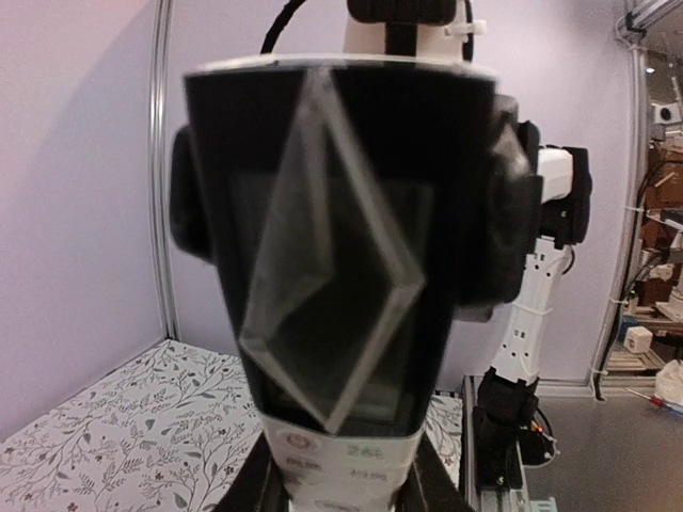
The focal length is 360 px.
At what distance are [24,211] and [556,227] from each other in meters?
0.816

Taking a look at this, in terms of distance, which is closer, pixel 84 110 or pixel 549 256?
pixel 549 256

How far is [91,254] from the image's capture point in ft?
2.067

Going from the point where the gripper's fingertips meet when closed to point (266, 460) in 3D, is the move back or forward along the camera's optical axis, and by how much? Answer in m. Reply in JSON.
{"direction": "back", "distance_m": 0.019}

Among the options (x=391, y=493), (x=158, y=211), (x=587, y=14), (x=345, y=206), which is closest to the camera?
(x=345, y=206)

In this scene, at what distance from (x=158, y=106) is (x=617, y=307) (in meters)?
1.099

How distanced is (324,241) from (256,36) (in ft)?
2.584

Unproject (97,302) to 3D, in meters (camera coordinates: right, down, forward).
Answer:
(-0.509, 0.107, 0.649)

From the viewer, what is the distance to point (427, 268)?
1.86 inches

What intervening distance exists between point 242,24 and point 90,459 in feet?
2.871

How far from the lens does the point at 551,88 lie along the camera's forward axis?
1.768ft

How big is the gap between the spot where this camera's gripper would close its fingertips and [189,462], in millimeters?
498

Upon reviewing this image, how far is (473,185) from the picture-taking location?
0.043 meters

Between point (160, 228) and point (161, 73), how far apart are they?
0.383 m

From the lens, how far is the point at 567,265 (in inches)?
16.45

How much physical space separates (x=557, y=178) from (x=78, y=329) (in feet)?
2.738

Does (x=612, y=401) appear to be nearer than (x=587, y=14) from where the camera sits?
No

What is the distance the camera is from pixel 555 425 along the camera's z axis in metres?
0.523

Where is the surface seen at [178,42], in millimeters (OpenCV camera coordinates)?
(-384, -502, 716)

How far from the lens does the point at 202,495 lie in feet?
1.289

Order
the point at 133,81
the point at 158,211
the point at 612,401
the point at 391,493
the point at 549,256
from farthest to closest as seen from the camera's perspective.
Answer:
the point at 158,211 > the point at 133,81 > the point at 612,401 > the point at 549,256 > the point at 391,493

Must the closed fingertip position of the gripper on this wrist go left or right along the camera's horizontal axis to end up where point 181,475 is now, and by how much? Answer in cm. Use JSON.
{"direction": "left", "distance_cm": 22.7}

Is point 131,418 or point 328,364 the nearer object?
point 328,364

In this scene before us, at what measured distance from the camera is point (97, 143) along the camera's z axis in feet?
2.014

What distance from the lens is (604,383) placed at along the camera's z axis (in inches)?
24.38

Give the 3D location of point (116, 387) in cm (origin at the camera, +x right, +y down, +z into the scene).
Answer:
(-44.8, 27.5, 60.6)

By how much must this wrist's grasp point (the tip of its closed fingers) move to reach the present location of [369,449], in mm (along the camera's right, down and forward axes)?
(6, -13, -30)
